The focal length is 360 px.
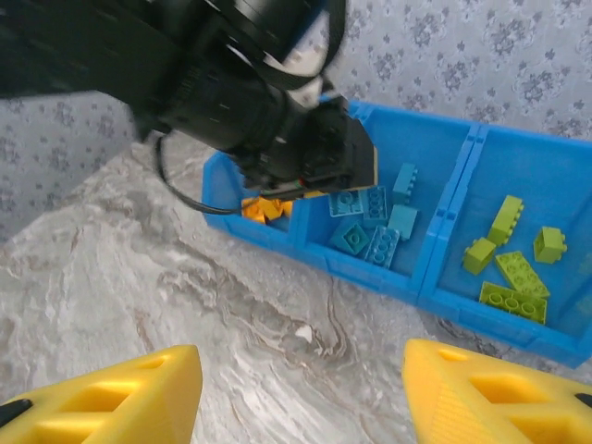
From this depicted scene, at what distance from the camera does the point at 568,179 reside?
0.437 meters

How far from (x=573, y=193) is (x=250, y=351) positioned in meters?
0.439

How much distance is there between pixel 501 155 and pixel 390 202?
0.506 feet

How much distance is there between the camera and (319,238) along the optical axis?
18.27 inches

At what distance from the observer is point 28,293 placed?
0.516m

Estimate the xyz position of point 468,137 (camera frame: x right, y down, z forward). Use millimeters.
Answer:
(212, -106, 446)

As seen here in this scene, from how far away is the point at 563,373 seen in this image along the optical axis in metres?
0.358

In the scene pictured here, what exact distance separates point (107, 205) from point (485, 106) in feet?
2.142

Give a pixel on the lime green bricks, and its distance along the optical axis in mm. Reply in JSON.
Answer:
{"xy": [509, 277], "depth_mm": 420}

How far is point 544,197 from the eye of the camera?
469 millimetres

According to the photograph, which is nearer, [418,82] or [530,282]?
[530,282]

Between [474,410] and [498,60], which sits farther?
[498,60]

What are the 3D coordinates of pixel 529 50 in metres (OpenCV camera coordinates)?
(0.322, -0.239, 0.496)

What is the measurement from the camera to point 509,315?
348 mm

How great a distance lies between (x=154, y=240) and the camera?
0.554 metres

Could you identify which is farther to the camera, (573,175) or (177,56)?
(573,175)

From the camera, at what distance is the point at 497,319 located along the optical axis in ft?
1.142

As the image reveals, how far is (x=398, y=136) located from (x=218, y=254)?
309 millimetres
